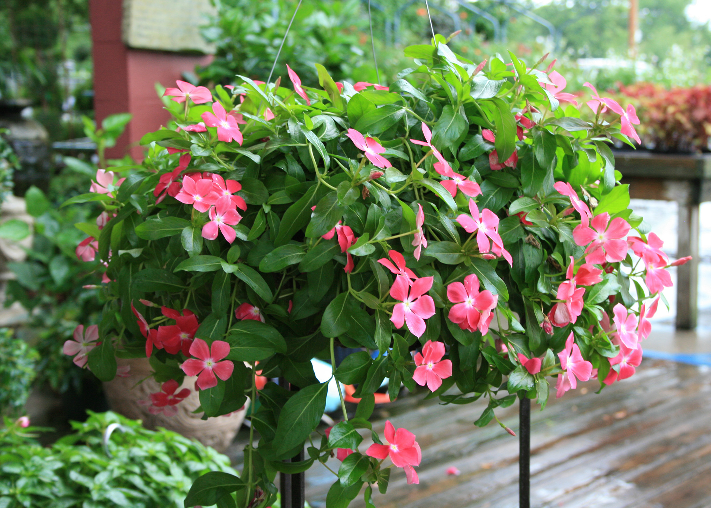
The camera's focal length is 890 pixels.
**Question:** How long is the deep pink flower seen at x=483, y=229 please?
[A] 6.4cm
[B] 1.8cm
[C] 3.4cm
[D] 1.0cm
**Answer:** A

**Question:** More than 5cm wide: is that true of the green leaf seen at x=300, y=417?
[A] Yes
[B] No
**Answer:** B

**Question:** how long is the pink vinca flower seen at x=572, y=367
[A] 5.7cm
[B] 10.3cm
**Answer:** A

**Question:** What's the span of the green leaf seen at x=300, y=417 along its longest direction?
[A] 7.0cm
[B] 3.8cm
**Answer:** A

